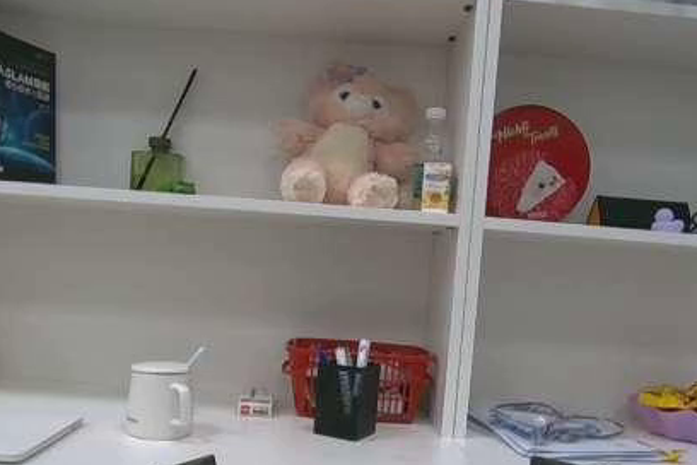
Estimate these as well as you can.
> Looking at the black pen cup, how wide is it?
~9.4 cm
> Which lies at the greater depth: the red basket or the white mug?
The red basket
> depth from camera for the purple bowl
~109.2 cm
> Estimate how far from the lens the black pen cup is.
~98.3 cm
